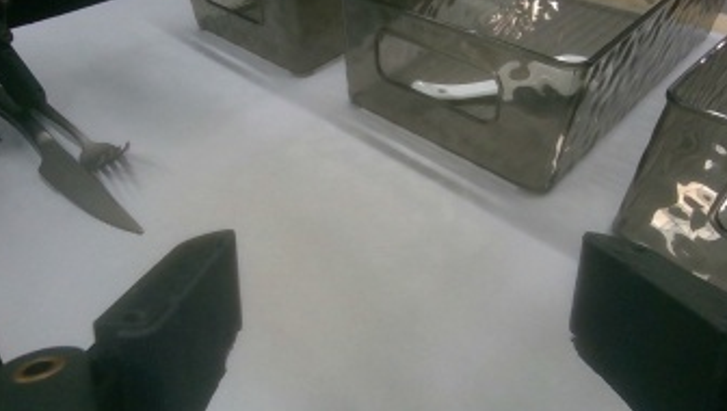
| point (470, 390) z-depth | 178 mm |
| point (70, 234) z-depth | 250 mm |
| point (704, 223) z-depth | 191 mm |
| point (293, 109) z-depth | 326 mm |
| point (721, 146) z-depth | 171 mm |
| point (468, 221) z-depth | 242 mm |
